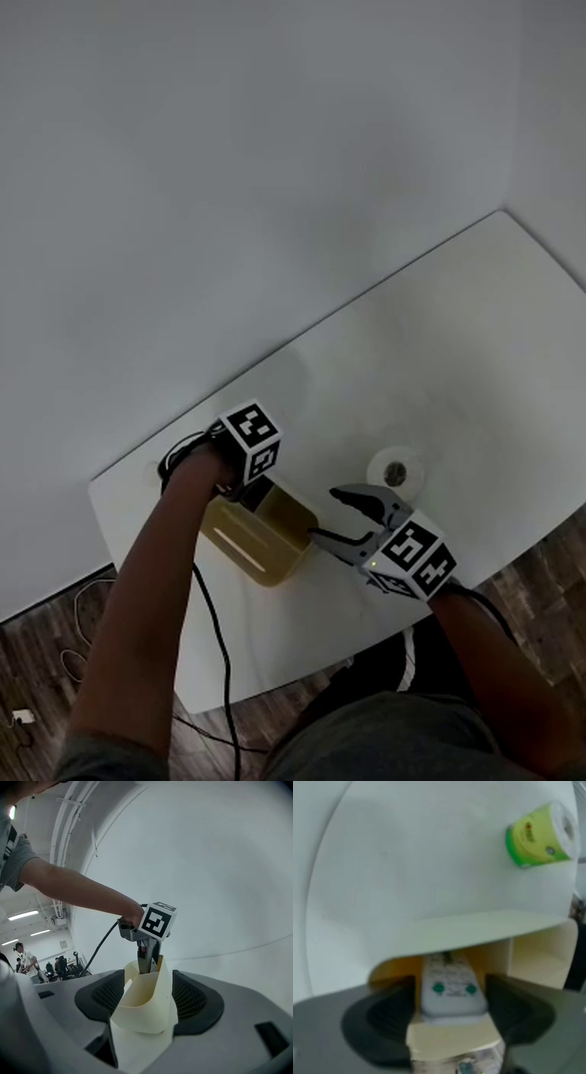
**The remote control seen at [448, 984] — depth in millimeters? Just the number.**
92

**Depth comparison between the spot at [360, 872] and the spot at [355, 999]: which is farther?**
spot at [360, 872]

**Which of the spot at [422, 837] and the spot at [497, 889] is at the front, depth-wise?**
spot at [422, 837]

